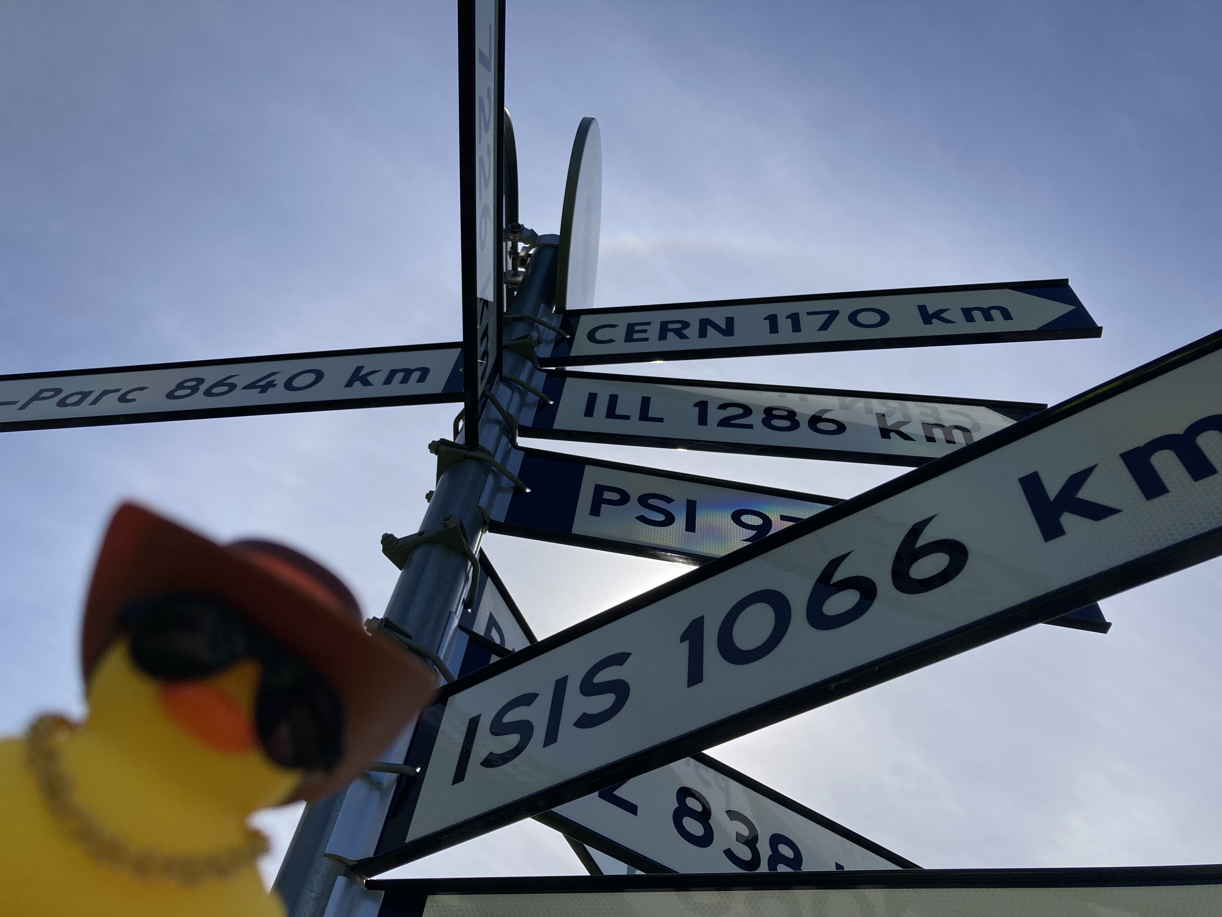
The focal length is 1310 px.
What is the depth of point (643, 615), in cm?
123.3
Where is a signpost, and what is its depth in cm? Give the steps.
Position in the image: (826, 324)
Edges: (557, 344), (1085, 310)
Size in the image = √((1085 − 557)² + (344 − 310)²) = 529 px
Physical size ≈ 87.8 cm
Distance = focal length × physical size ÷ size in the image = 1310 × 87.8 ÷ 529 = 217.4 cm
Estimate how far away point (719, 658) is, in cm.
115.0
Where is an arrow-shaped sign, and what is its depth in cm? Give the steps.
Position in the image: (659, 512)
Edges: (498, 503), (1099, 610)
Size in the image = √((1099 − 498)² + (610 − 503)²) = 610 px
Physical size ≈ 82.2 cm
Distance = focal length × physical size ÷ size in the image = 1310 × 82.2 ÷ 610 = 176.5 cm
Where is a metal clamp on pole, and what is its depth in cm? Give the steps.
Position in the image: (430, 535)
Edges: (383, 548), (466, 538)
Size in the image = √((466 − 383)² + (548 − 538)²) = 84 px
Physical size ≈ 9.7 cm
Distance = focal length × physical size ÷ size in the image = 1310 × 9.7 ÷ 84 = 151.3 cm
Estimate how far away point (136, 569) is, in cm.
63.8
